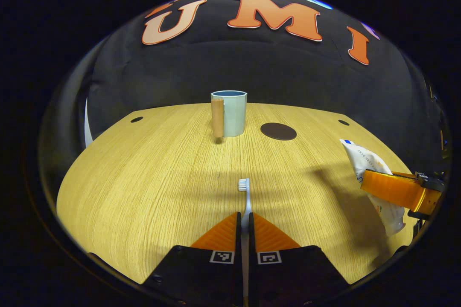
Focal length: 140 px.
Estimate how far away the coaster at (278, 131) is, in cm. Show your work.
Actual size ≈ 9.9 cm
Edge pixels: (260, 128), (297, 134)
Apparent size = √((297 − 260)² + (134 − 128)²) = 37 px
Depth = focal length × actual size ÷ apparent size = 140 × 9.9 ÷ 37 = 37.5 cm
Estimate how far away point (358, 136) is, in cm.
37.2
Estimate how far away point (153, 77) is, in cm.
39.7
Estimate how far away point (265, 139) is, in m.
0.314
